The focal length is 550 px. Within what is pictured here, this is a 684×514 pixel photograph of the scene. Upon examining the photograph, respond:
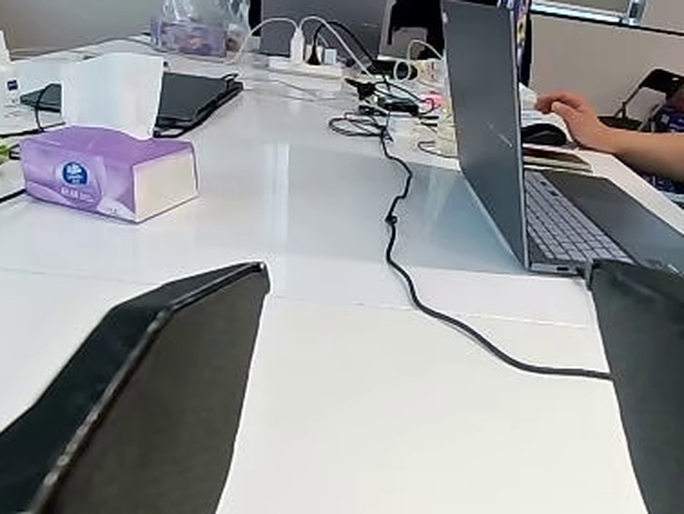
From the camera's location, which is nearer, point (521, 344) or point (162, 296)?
point (162, 296)

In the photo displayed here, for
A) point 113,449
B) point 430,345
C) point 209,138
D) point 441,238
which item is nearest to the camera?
point 113,449

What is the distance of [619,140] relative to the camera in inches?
38.33

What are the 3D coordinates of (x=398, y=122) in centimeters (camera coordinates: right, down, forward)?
(10.9, -26.1, 105.8)

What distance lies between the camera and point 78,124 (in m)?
0.600

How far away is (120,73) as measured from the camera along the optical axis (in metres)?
0.573

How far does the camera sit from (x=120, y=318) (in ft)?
0.246

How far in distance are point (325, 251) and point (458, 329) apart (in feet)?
0.558

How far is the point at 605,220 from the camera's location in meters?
0.695

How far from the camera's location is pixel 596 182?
2.800 ft

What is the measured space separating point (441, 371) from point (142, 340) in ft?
1.063

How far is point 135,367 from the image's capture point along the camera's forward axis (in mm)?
67

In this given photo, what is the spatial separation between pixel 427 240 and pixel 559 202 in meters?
0.271

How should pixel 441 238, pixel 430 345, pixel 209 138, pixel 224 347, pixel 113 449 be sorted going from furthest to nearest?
pixel 209 138, pixel 441 238, pixel 430 345, pixel 224 347, pixel 113 449

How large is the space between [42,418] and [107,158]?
0.528 meters

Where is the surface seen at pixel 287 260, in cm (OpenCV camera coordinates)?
(-4.8, 0.3, 51.8)

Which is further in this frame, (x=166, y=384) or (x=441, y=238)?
(x=441, y=238)

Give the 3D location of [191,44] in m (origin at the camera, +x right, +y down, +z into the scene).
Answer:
(-0.378, -0.546, 1.485)

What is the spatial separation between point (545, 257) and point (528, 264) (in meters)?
0.024

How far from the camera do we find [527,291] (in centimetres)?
48.8

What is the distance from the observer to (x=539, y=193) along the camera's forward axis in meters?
0.757

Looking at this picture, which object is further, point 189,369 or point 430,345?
point 430,345

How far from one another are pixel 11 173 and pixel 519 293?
54.5 cm
